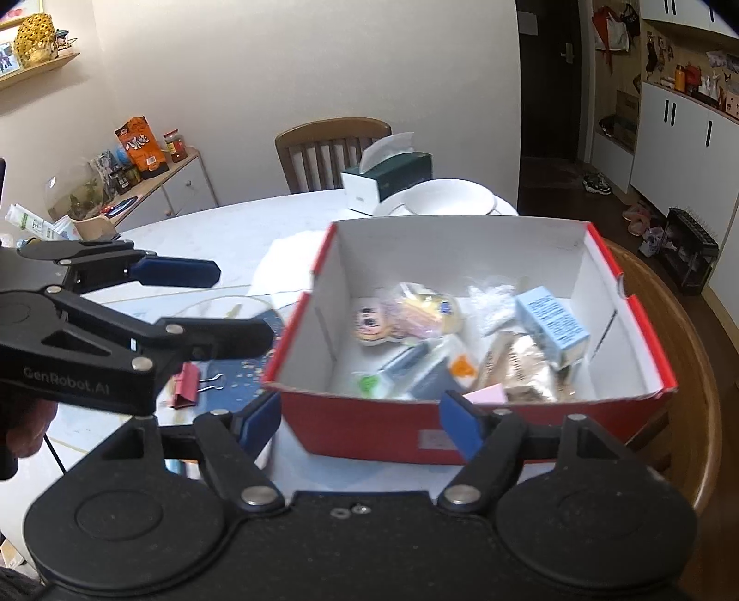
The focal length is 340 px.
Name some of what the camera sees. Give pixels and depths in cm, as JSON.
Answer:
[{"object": "gold foil packet", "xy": [521, 365], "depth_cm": 27.2}, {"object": "yellow snack packet", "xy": [416, 312], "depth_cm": 32.2}, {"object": "tissue box", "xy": [388, 177], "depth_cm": 52.2}, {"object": "light blue carton", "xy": [551, 326], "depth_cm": 24.2}, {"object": "pink binder clip", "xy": [189, 386], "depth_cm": 33.9}, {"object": "red cardboard box", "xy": [369, 430], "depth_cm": 22.4}]

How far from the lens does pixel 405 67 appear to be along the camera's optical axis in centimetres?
96.1

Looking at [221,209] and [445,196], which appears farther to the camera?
[221,209]

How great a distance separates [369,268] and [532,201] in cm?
213.3

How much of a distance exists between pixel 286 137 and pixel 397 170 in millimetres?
817

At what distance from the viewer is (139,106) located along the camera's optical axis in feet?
3.407

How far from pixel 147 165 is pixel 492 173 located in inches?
53.38

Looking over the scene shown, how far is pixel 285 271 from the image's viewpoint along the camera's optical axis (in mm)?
486

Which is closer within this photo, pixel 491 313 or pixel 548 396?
pixel 548 396

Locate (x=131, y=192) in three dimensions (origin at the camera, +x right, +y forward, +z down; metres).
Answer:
(-0.848, 1.005, -0.455)

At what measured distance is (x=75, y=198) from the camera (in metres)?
0.819

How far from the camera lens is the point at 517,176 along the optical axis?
47.63 inches

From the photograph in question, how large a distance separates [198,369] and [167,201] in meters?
0.961

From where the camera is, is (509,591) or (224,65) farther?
(224,65)

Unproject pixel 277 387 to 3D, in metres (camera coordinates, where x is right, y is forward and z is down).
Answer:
(-0.052, 0.206, 0.044)

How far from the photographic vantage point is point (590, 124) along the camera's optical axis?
2.059 meters

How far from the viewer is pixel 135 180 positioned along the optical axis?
1.064m

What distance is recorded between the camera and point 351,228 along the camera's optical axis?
1.162 feet
